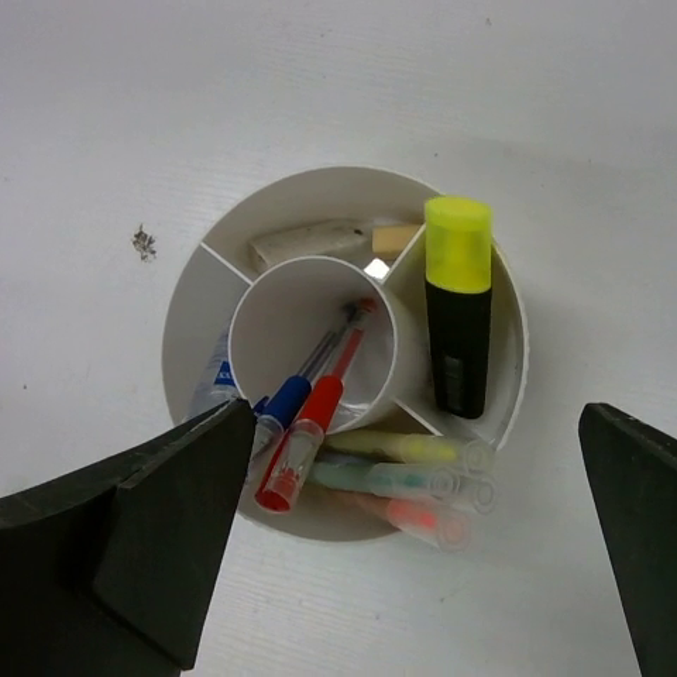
[request] how far is the green-capped highlighter at 460,222 in front of gripper along the direction its pointing
(in centimetres) Roughly is fine. Tell me briefly.
[reply] 8 cm ahead.
[request] With a tolerance of 3.7 cm, is the gripper pointed at the green-capped highlighter at 460,222?
[reply] Yep
